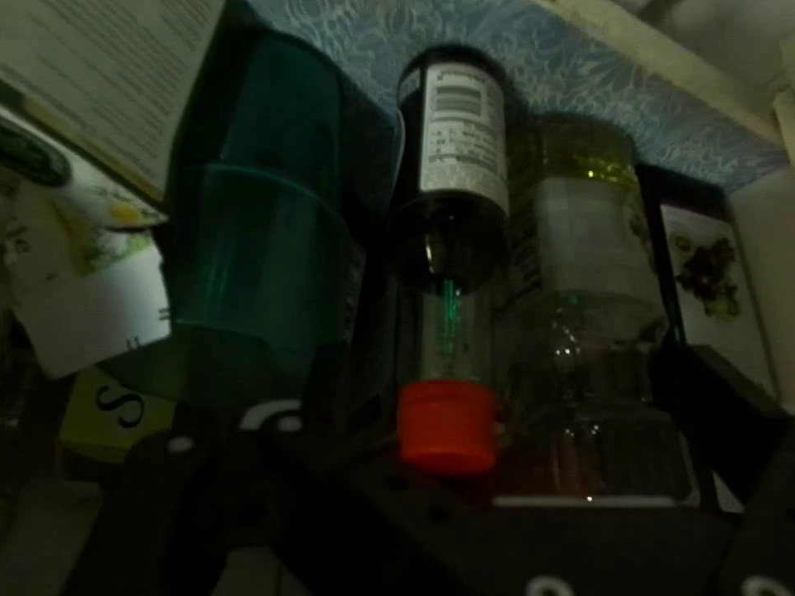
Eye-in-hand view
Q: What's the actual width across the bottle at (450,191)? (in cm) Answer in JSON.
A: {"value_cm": 4.0}
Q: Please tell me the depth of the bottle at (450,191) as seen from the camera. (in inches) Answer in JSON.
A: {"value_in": 8.3}
